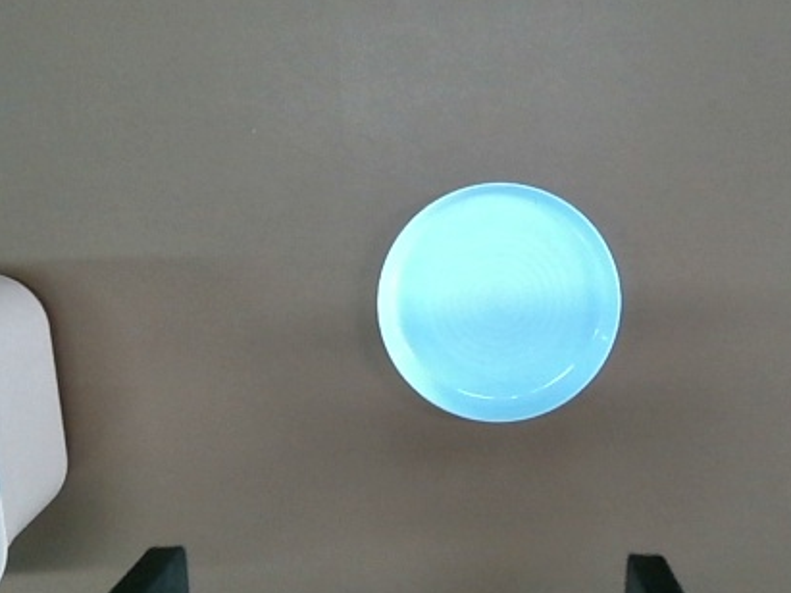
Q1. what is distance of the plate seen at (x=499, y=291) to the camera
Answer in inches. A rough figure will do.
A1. 23

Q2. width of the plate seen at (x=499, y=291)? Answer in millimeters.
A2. 186

